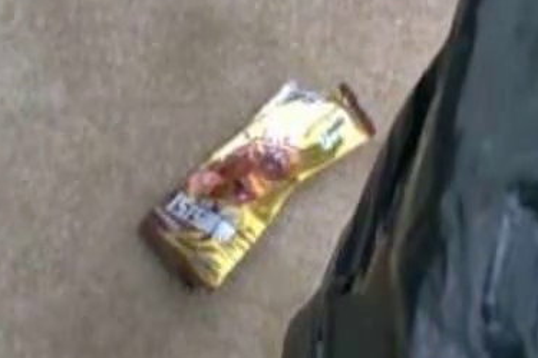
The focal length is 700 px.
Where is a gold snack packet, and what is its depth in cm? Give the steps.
Location: (203, 228)
Edges: (168, 264), (347, 88)
Apparent span = sqrt((347 - 168)^2 + (264 - 88)^2) = 251 px
Physical span: about 19.3 cm
Depth = focal length * physical span / apparent span = 700 * 19.3 / 251 = 53.8 cm
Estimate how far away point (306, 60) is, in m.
0.650
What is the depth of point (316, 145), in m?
0.598
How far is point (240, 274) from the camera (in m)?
0.568
